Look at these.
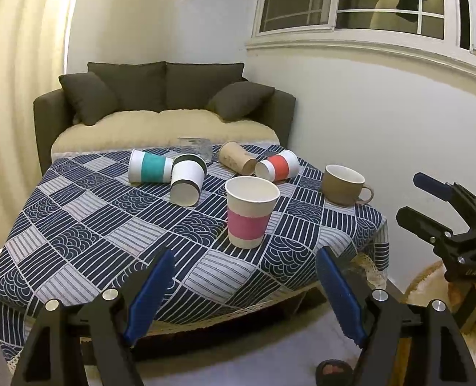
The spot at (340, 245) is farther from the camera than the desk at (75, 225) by 7.0 centimetres.
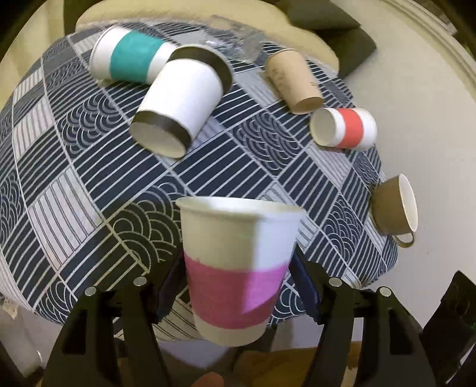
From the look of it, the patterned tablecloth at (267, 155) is 20.2 centimetres from the camera.
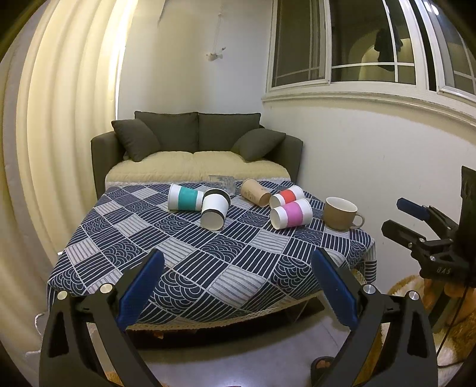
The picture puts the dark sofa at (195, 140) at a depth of 144.1 centimetres.
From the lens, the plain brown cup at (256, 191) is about 55.5 centimetres away.
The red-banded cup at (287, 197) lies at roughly 52.3 centimetres from the camera.
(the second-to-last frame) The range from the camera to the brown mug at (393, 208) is 20.6 centimetres.
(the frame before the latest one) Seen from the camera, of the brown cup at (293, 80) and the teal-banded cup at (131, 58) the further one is the brown cup.
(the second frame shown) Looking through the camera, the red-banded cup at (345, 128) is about 19.9 centimetres away.
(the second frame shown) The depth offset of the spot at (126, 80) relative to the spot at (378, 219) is -9.2 centimetres.
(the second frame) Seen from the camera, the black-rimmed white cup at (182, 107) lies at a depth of 11.9 centimetres.
